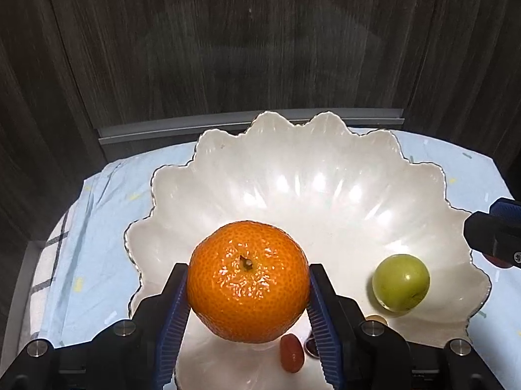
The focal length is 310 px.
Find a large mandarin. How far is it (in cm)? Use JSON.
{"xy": [248, 281], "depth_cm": 9.4}
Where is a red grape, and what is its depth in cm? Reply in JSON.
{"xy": [291, 350], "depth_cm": 19.6}
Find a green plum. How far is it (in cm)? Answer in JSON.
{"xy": [401, 281], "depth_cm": 20.2}
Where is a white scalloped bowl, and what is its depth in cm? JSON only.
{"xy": [301, 173], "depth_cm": 30.3}
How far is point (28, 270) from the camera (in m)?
0.72
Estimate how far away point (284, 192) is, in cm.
30.3
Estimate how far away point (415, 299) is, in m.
0.20
